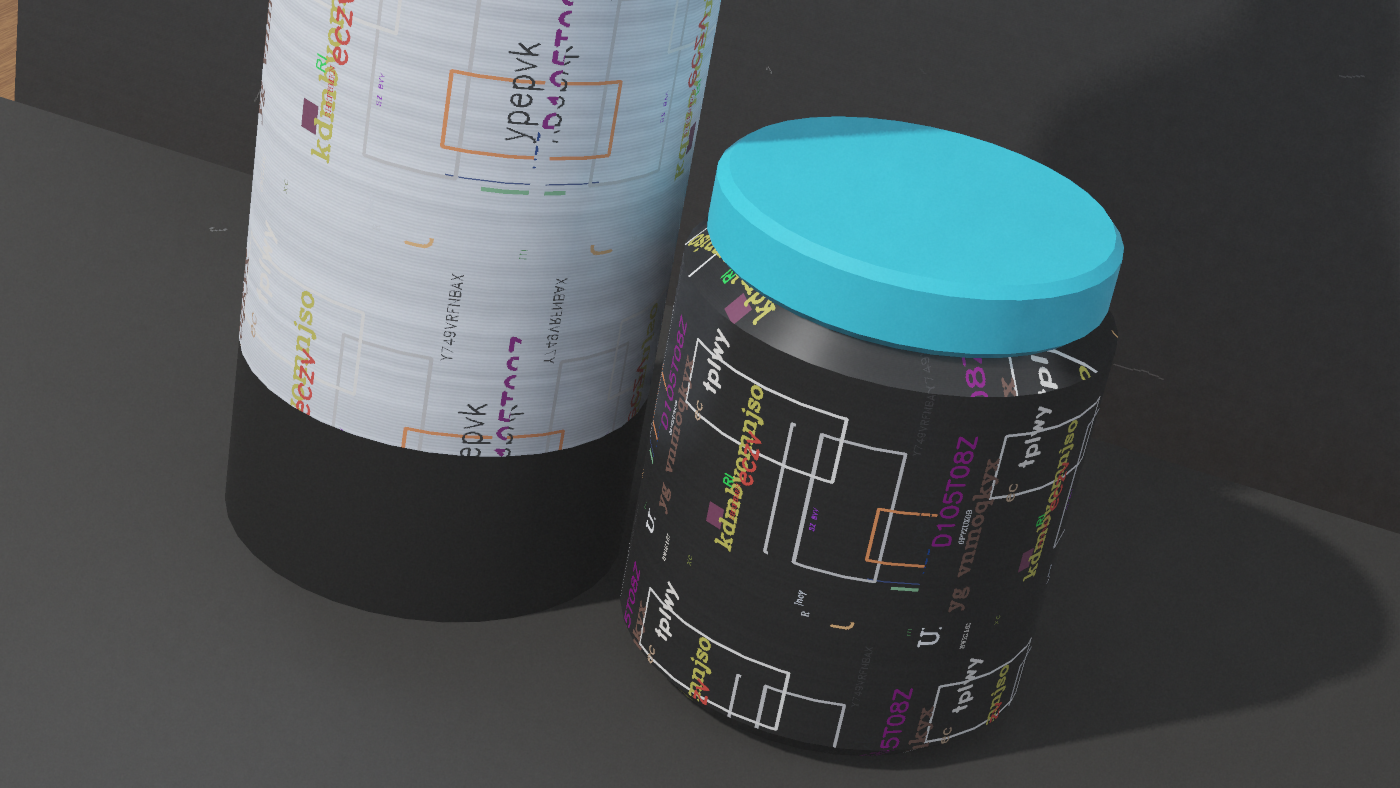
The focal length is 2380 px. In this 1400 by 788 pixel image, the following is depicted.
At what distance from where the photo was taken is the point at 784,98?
0.669 meters

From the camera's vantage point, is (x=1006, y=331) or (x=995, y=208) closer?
(x=1006, y=331)

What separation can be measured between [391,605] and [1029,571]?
13.0 cm

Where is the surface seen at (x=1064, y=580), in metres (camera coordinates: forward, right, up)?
(0.547, 0.084, -0.043)

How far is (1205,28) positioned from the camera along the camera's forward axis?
62.2cm

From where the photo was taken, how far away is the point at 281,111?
0.458 metres

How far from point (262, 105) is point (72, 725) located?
126 millimetres

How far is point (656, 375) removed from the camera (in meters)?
0.602

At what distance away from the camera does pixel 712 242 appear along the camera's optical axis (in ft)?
1.480

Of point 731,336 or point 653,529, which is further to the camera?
point 653,529

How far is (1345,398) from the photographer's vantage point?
65.0 centimetres

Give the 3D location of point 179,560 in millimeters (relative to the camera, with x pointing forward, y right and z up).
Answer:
(493, -108, -35)

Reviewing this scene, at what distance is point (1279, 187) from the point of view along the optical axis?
2.075 ft

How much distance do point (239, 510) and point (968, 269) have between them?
0.170 m

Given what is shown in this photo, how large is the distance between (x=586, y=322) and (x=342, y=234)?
0.051 metres

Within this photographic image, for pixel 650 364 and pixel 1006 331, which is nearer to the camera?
pixel 1006 331

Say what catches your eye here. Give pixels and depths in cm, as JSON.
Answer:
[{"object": "jar", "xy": [869, 432], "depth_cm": 43.2}]

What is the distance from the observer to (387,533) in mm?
480
